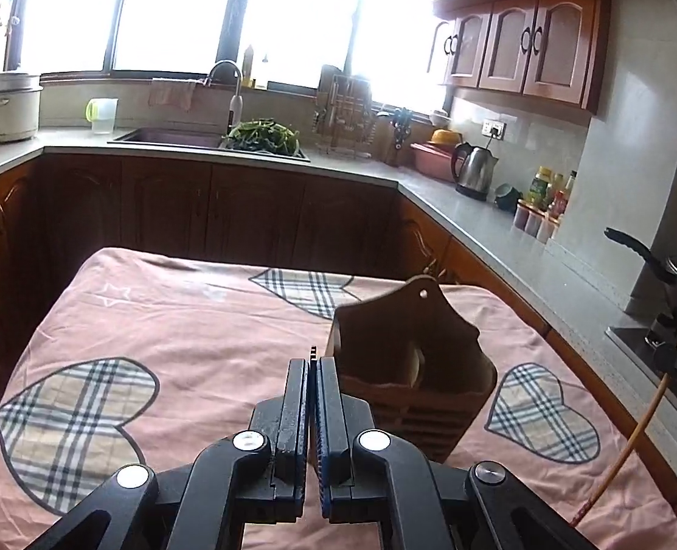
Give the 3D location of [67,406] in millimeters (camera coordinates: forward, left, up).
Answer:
(295, 274, -137)

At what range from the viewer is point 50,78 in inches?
55.42

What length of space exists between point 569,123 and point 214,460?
160.8 centimetres

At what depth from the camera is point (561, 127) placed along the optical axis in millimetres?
1249

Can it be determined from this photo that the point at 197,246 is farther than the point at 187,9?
No

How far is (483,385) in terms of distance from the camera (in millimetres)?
309

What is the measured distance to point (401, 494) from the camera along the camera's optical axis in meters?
0.062

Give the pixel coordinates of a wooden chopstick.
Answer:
(652, 406)

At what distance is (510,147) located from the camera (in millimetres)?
1569

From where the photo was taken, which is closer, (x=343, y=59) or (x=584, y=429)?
(x=584, y=429)

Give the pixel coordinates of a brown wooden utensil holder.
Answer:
(411,361)

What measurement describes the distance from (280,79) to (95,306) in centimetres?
178.0

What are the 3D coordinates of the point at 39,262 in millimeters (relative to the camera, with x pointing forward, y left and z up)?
(1185, 1218, 50)

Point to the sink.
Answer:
[180, 137]

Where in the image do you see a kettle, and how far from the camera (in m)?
(472, 172), 1.532 m

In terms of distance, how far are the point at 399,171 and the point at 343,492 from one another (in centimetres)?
175.0

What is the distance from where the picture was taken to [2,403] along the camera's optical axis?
26.3 cm

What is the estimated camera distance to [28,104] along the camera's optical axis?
40.53 inches

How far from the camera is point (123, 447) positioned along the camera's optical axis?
0.920 feet

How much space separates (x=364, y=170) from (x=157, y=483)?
1.511m

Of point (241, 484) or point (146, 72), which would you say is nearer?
point (241, 484)
